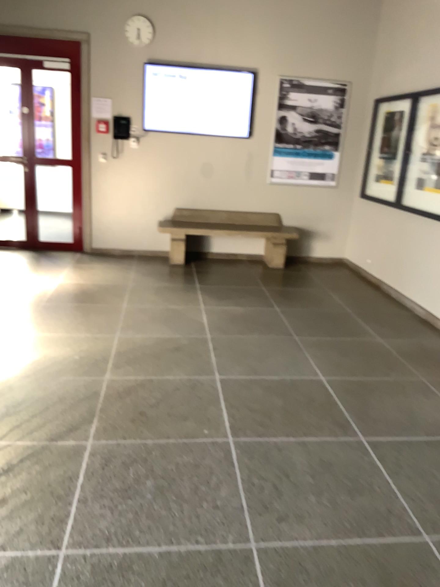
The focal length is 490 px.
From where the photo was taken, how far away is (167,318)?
408 cm

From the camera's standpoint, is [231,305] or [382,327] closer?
[382,327]

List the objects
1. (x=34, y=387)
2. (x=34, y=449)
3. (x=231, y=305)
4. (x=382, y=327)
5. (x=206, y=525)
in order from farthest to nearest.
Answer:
(x=231, y=305) → (x=382, y=327) → (x=34, y=387) → (x=34, y=449) → (x=206, y=525)

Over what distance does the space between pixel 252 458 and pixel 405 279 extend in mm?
3155

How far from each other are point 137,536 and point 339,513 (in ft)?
2.69

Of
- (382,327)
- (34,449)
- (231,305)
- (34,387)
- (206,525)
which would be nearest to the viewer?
(206,525)

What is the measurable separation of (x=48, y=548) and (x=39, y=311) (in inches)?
98.5

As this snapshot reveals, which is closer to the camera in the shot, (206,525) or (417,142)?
(206,525)

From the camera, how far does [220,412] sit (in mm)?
2723

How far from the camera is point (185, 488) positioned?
2117mm

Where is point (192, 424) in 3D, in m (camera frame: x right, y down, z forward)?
(-0.15, 0.70, 2.60)

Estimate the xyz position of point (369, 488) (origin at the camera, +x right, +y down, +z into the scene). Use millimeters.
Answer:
(657, 872, 2189)

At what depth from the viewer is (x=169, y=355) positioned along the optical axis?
340 cm

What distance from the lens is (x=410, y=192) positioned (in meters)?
4.81

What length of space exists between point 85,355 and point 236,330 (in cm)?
121

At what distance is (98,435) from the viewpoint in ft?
8.02

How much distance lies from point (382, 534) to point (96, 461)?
49.6 inches

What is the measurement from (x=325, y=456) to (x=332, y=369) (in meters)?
1.03

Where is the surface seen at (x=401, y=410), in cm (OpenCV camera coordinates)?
(105, 69, 288)

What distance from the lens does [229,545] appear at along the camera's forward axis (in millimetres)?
1827

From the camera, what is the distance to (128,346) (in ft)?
11.5

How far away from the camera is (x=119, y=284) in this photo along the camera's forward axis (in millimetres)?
4910

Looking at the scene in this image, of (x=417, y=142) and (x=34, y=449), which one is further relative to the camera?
(x=417, y=142)
